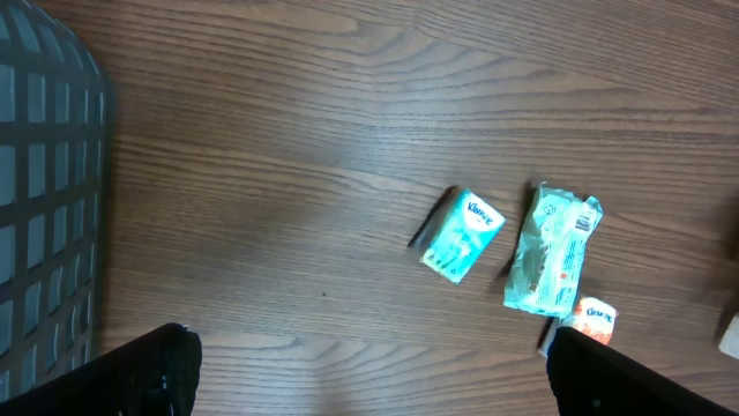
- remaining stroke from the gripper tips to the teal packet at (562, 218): 23 cm
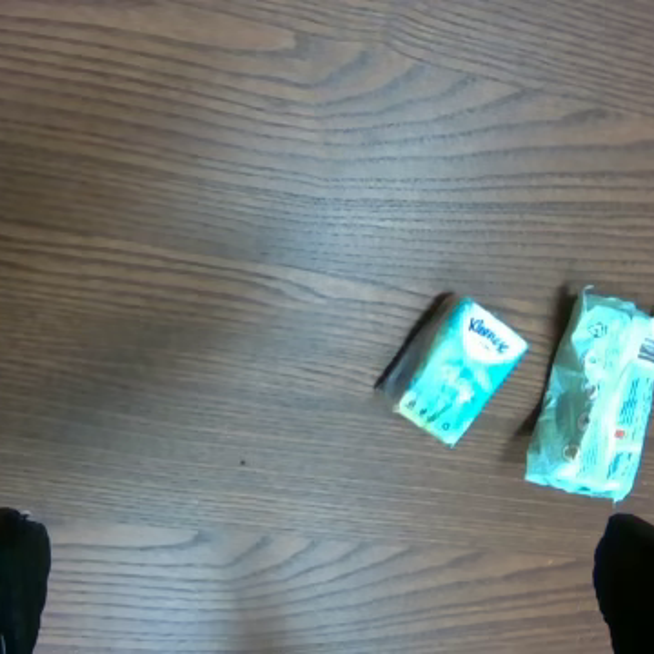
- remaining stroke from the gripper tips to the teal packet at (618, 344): 23 cm
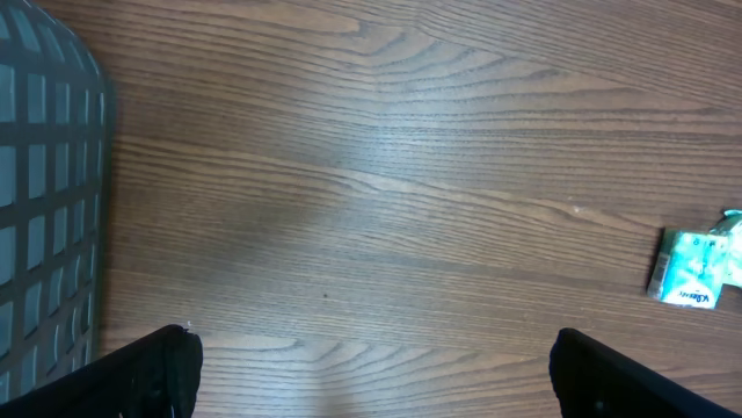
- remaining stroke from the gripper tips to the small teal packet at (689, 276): 24 cm
